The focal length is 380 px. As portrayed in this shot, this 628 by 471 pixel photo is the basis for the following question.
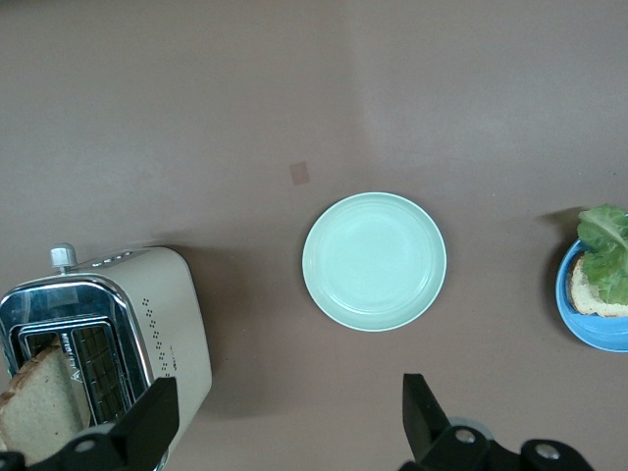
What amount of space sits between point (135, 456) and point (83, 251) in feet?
1.797

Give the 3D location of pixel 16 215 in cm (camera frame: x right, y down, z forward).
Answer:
(-45.3, -3.7, 56.7)

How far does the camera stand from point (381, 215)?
1.744 feet

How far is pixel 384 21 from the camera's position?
497 millimetres

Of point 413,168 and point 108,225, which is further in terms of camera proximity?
point 108,225

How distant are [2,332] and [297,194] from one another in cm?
37.4

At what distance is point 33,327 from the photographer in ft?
1.303

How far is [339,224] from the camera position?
21.03 inches

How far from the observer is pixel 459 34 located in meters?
0.496

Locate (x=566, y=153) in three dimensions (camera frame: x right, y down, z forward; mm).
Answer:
(341, -118, 514)

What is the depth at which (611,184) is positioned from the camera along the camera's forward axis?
518 mm

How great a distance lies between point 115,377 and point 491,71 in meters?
0.602

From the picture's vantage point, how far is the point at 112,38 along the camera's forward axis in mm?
517

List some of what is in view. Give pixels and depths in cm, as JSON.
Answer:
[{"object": "toaster", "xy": [161, 314], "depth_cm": 44.6}]

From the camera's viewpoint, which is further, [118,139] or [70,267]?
[118,139]

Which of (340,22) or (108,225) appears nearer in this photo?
(340,22)

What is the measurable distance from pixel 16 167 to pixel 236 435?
0.530 metres

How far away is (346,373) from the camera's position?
58.5cm
